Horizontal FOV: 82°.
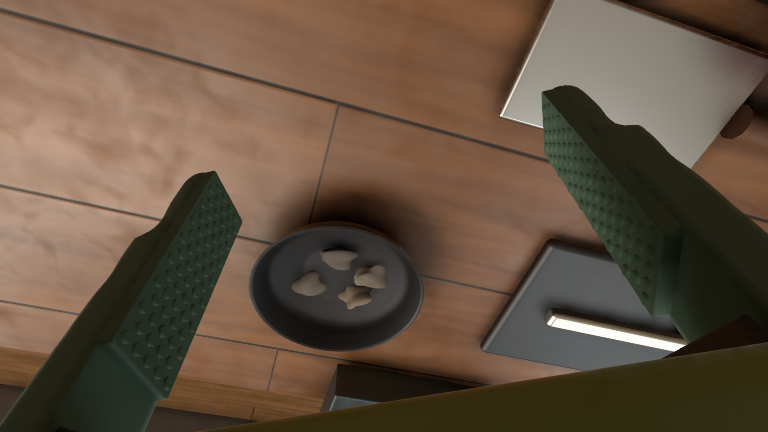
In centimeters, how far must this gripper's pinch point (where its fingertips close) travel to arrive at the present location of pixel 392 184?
15.9

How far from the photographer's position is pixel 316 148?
288mm

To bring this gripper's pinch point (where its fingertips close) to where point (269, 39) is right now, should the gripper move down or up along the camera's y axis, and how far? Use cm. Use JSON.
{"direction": "up", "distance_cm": 8.1}

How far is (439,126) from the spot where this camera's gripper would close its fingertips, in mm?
145

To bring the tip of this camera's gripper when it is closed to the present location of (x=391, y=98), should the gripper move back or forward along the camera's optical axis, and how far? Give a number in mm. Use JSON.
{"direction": "forward", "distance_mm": 124}

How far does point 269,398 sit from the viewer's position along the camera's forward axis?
5.512 ft

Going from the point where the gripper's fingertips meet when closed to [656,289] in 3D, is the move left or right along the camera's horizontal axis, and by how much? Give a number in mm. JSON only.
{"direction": "right", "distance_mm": 53}

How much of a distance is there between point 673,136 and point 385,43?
186 millimetres

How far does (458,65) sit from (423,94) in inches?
1.02

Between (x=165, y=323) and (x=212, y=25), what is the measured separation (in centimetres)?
19.4

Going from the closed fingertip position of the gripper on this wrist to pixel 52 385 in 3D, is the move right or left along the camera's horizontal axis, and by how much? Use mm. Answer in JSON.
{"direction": "left", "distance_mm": 59}

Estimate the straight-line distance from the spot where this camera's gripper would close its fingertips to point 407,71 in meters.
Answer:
0.134

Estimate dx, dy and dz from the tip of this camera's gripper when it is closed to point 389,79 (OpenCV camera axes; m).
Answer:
(0.005, -0.063, 0.117)

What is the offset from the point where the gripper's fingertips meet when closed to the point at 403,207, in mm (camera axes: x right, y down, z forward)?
(16, 11, 170)

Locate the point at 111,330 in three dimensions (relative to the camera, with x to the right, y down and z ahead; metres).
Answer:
(-0.056, 0.024, 0.092)

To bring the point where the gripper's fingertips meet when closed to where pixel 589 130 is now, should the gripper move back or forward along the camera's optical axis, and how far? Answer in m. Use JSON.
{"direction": "back", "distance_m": 0.038}

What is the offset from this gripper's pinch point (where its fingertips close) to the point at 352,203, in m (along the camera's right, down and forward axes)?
(-0.020, 0.009, 0.167)

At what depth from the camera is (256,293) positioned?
12.75 inches

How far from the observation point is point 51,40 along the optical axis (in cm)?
24.7

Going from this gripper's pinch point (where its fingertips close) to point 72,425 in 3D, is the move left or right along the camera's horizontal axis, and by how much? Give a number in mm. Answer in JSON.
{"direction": "left", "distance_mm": 55}
